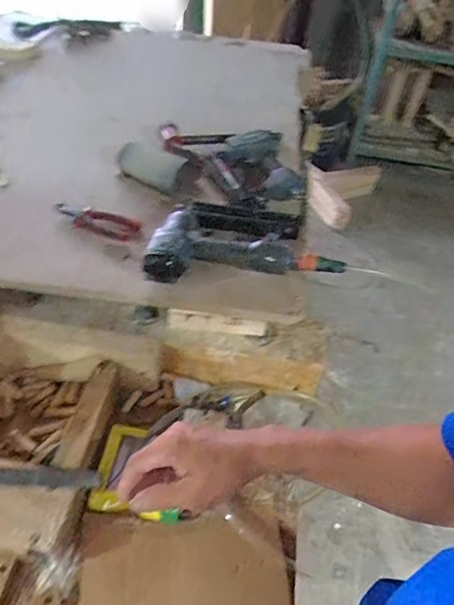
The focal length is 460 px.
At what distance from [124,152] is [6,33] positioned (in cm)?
114.1

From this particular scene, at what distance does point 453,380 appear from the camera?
1847mm

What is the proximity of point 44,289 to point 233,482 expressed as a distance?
435mm

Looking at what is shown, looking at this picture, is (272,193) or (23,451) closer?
(23,451)

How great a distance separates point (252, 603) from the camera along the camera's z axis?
0.57 m

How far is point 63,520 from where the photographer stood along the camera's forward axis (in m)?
0.57

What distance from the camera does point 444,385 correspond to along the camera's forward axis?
183.6 centimetres

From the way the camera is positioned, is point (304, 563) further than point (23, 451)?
Yes

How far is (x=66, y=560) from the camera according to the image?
0.59m

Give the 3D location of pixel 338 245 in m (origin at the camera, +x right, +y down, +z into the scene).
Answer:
(0.628, -0.321, 2.594)

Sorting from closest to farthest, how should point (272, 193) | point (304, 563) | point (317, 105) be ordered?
point (272, 193)
point (304, 563)
point (317, 105)

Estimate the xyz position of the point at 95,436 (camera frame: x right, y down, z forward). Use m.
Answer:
(-0.195, 0.199, 0.682)

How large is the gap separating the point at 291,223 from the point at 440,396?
1332 mm

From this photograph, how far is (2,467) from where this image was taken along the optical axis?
0.61m

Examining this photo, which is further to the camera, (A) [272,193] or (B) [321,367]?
(A) [272,193]

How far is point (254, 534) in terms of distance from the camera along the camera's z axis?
622mm

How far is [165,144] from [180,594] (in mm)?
810

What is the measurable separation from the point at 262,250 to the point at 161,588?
480 mm

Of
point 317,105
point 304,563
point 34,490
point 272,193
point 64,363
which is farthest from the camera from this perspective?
point 317,105

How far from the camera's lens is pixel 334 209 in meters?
2.47

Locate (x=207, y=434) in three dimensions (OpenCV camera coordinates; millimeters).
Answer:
(-19, 131, 458)

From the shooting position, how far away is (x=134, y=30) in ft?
6.08

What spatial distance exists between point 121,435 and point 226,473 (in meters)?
0.31
